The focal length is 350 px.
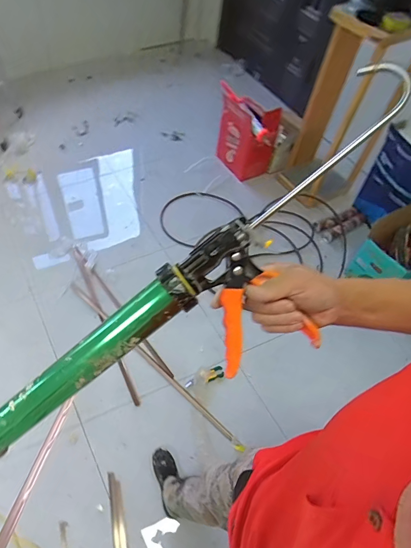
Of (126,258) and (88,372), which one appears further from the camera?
(126,258)

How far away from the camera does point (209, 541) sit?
1209 millimetres

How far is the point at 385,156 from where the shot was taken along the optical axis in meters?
2.488

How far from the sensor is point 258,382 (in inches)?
65.60

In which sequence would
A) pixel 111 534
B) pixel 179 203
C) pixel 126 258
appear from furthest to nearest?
1. pixel 179 203
2. pixel 126 258
3. pixel 111 534

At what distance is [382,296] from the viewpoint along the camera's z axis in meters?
0.465

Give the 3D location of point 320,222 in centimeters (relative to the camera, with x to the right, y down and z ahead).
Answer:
(73.5, -28.7, 258.3)

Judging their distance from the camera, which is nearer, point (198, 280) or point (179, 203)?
point (198, 280)

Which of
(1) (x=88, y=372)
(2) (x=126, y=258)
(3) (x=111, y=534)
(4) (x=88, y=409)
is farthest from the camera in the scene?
(2) (x=126, y=258)

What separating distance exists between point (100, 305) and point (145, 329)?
1505 mm

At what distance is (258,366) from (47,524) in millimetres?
1138

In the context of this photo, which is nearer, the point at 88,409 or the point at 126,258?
the point at 88,409

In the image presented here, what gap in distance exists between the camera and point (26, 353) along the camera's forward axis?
1.681 meters

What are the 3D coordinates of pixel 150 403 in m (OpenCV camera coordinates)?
(-0.255, 0.608, 1.514)

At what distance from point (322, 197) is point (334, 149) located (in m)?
0.280

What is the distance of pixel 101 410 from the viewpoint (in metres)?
1.435

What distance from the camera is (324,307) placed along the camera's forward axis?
17.84 inches

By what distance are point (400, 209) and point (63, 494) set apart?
239.0cm

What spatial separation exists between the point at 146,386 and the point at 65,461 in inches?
18.93

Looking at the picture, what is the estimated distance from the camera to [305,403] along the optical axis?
5.446 feet

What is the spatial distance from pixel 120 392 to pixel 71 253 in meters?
0.956

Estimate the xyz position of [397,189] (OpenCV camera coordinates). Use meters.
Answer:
(1.087, -0.436, 2.368)

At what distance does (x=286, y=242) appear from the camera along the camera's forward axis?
237.3 cm
